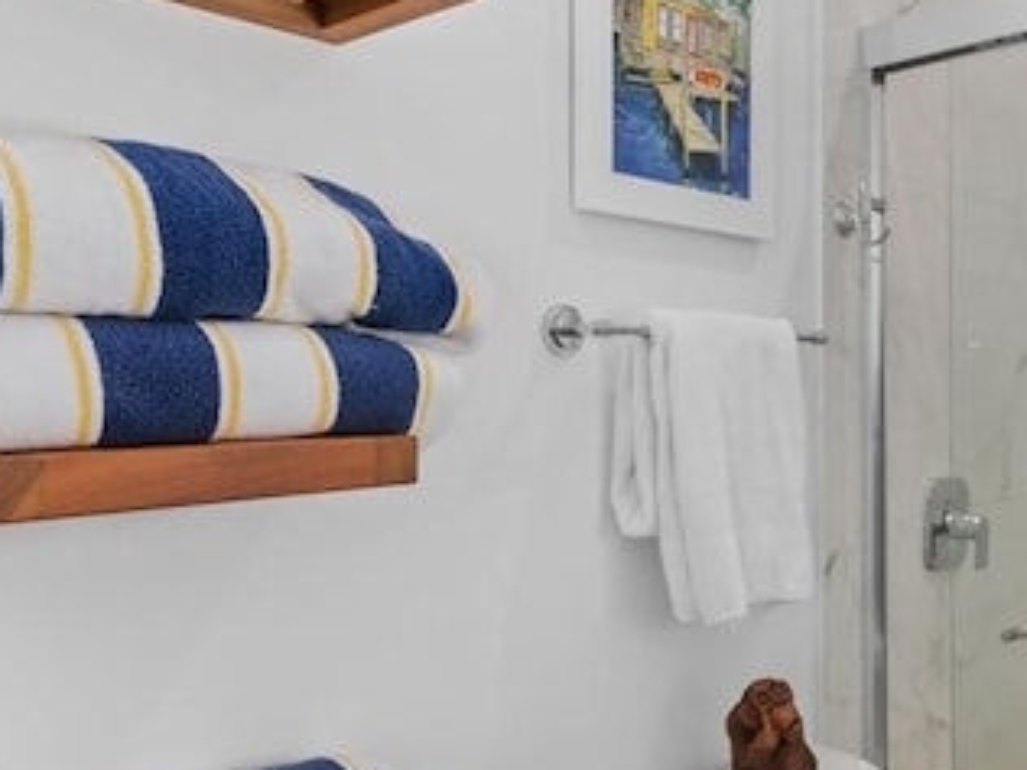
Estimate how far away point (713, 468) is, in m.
1.205
